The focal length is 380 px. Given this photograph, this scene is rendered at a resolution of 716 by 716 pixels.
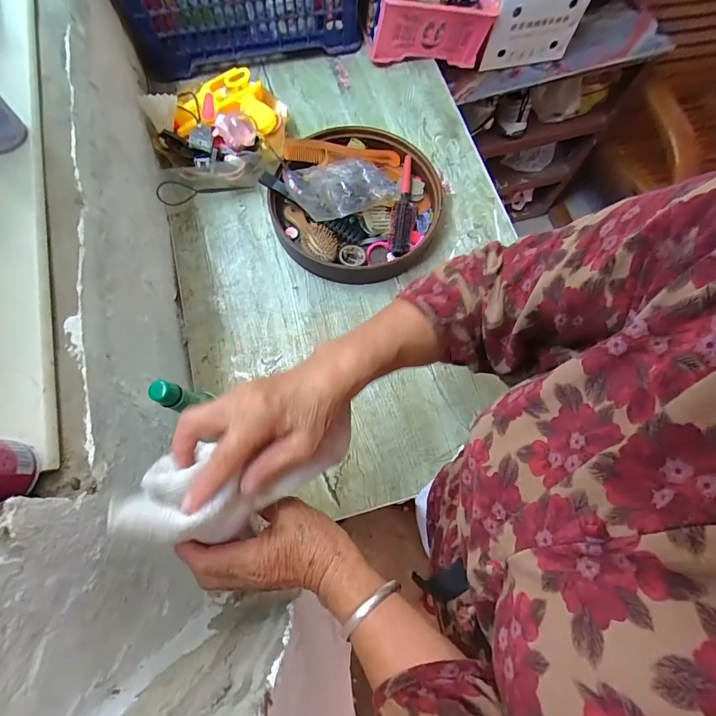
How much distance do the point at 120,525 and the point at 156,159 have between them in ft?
2.136

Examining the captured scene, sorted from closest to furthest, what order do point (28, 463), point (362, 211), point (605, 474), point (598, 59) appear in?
point (605, 474) → point (28, 463) → point (362, 211) → point (598, 59)

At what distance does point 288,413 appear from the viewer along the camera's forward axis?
0.278 m

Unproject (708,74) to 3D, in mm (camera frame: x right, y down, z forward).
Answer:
(977, -792, 1056)

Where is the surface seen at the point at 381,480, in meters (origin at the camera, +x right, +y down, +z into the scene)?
(0.034, 0.182, 0.563)

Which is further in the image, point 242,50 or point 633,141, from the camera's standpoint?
point 633,141

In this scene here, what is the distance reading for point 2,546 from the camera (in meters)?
0.220

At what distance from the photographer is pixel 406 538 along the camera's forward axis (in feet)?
3.957

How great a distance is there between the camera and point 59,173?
1.275 ft

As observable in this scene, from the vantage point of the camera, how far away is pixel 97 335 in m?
0.374

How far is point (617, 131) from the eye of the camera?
3.540 feet

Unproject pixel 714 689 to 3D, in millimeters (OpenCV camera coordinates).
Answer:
(134, 125, 143)

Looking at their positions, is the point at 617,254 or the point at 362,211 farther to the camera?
the point at 362,211

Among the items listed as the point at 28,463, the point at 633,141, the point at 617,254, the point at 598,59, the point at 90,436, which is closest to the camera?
the point at 617,254

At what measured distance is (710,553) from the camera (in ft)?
0.512

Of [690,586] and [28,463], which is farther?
[28,463]

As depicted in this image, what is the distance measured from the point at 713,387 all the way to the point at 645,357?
0.048 m

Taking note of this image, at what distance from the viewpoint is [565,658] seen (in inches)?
7.51

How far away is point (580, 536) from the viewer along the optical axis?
206 millimetres

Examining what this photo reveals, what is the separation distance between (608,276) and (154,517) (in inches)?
13.80

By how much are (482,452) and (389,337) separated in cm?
12.2

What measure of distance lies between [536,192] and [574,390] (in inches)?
52.70

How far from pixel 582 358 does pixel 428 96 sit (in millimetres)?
737
